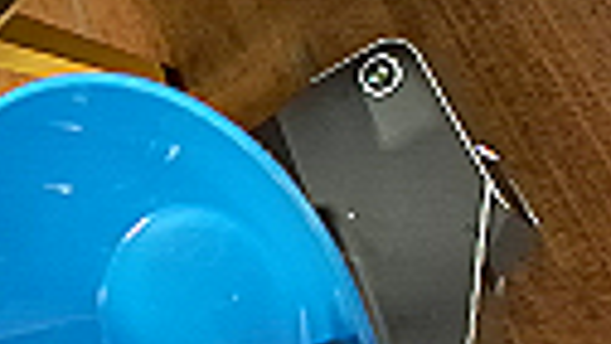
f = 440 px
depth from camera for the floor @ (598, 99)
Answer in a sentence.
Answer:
It's about 73.1 cm away.
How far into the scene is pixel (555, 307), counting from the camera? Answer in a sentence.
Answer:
The depth is 75.2 cm.
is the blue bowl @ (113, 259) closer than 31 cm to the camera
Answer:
Yes
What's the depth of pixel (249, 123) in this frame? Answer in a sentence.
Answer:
It's roughly 103.0 cm from the lens.
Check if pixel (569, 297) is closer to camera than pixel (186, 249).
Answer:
No
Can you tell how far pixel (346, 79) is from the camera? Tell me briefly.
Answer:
Roughly 61.8 cm.
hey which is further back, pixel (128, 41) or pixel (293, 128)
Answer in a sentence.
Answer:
The more distant is pixel (128, 41).
